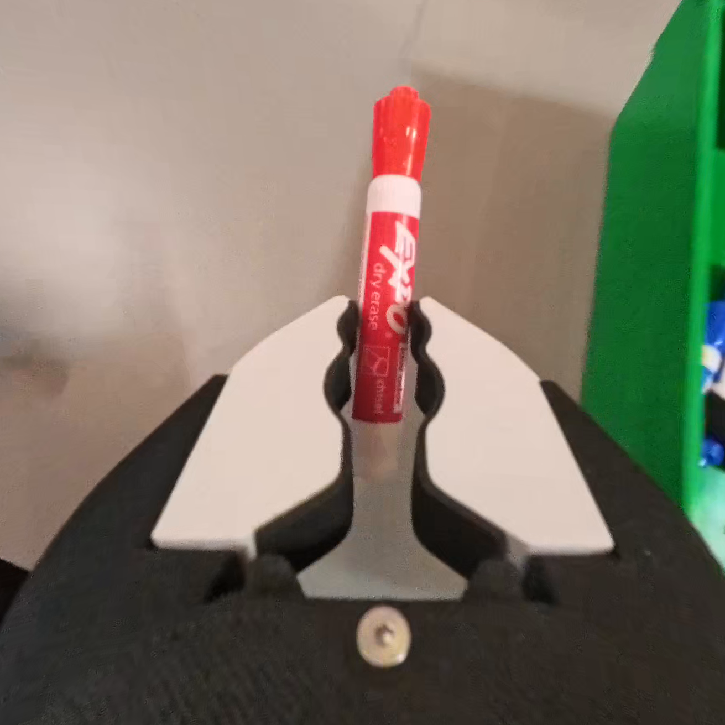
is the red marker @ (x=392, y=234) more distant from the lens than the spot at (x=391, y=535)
No
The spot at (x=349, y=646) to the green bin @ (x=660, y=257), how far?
17.6 centimeters
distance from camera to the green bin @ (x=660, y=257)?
16.3 centimeters
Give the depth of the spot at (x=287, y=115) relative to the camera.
26.9 centimeters
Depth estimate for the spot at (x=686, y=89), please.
16.6 centimeters
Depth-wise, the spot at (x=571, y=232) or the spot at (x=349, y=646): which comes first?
The spot at (x=349, y=646)
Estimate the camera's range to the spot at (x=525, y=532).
6.7 centimeters
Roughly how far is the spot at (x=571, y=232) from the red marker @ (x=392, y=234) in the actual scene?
16.9 centimeters
